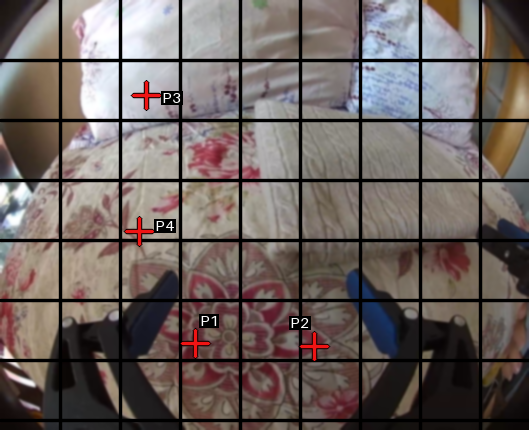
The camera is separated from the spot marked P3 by twenty-three centimetres.
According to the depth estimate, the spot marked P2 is eleven centimetres from the camera.
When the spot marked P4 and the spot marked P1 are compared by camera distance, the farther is the spot marked P4.
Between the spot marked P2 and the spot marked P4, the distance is seventeen centimetres.
